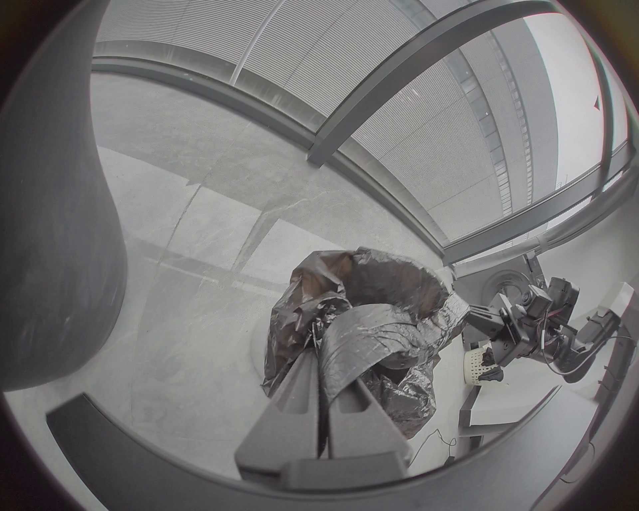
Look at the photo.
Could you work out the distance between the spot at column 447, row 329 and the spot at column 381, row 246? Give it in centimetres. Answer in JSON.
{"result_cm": 54.0}
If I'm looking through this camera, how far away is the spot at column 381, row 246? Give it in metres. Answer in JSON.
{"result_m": 0.661}
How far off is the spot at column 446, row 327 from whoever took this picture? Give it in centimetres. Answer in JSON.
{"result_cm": 14.4}
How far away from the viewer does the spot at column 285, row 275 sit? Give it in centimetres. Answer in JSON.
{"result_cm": 36.1}
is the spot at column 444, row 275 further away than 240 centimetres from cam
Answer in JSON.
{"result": false}
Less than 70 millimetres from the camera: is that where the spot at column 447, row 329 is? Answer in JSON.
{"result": false}
